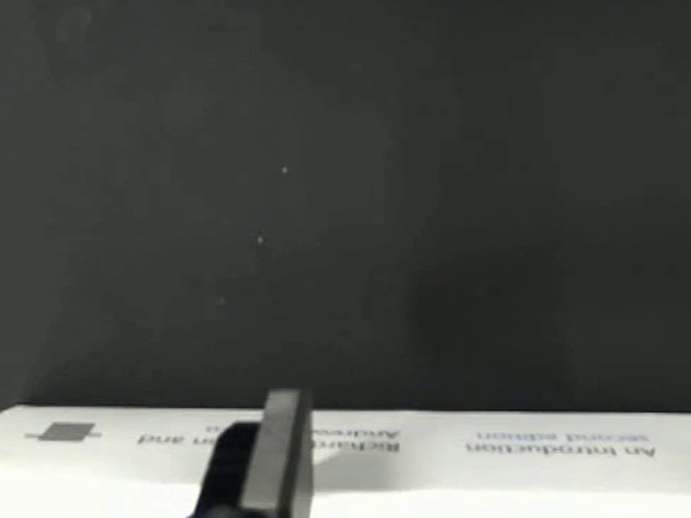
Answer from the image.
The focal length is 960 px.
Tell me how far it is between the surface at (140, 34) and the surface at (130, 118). 0.016m
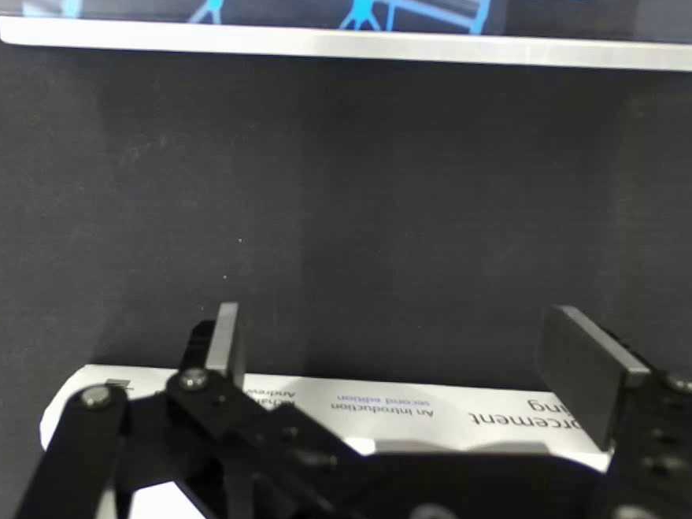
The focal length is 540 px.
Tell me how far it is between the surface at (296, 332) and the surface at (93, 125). 0.102m
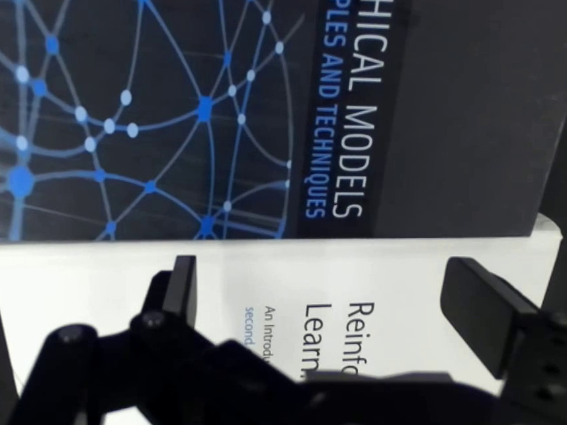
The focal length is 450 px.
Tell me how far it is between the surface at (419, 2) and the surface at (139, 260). 0.135m
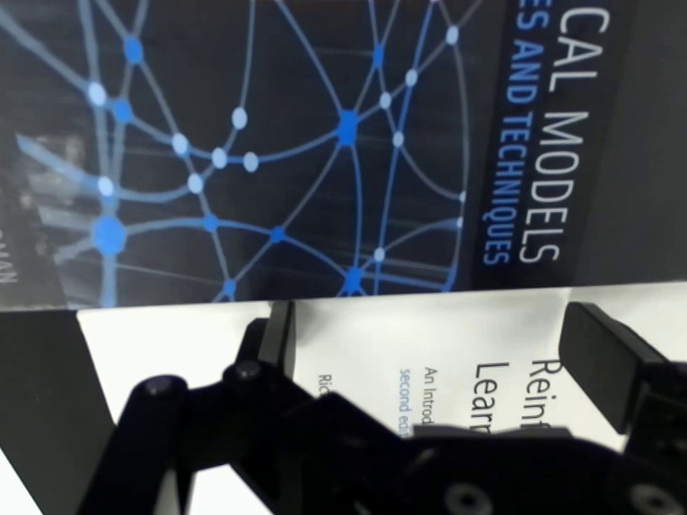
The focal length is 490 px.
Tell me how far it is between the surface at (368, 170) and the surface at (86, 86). 0.068m
